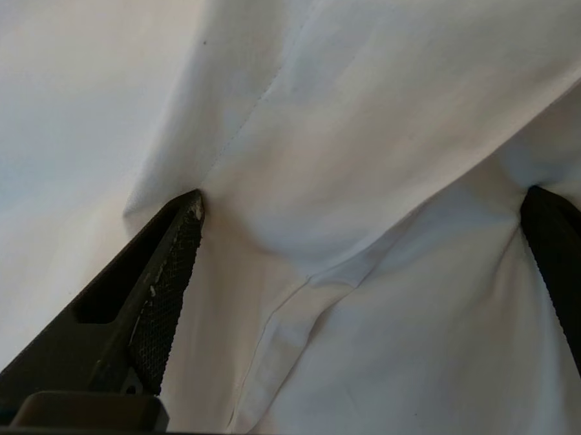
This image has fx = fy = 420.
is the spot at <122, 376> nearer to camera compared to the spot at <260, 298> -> Yes
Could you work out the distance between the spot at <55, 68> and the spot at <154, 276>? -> Just about 98 millimetres.
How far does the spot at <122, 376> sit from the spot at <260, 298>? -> I get 51 millimetres.
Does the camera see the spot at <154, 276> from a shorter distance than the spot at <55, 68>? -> Yes
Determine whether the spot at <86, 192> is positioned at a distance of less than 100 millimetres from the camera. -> No
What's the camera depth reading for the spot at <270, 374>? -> Approximately 125 millimetres.
